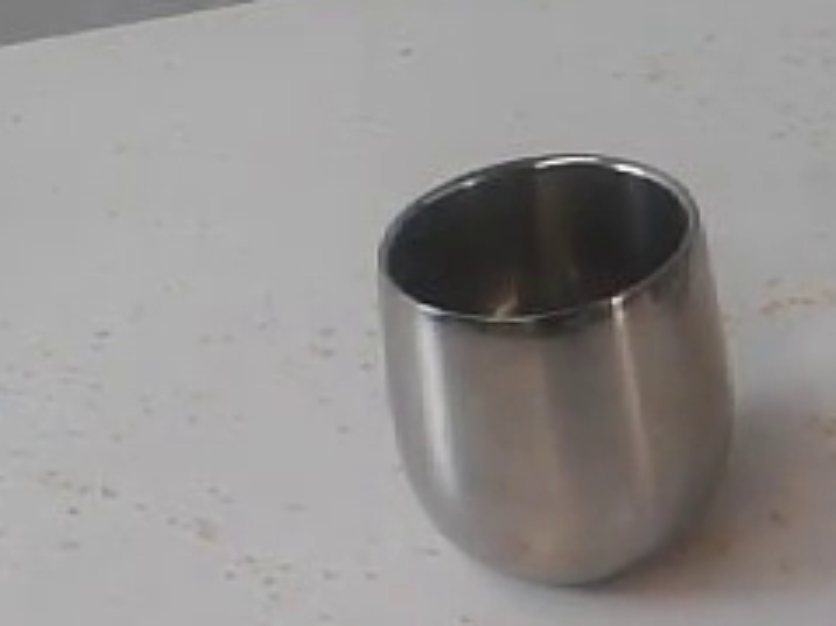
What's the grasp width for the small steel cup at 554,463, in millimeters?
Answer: 68mm
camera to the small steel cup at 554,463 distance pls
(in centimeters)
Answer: 34.2cm
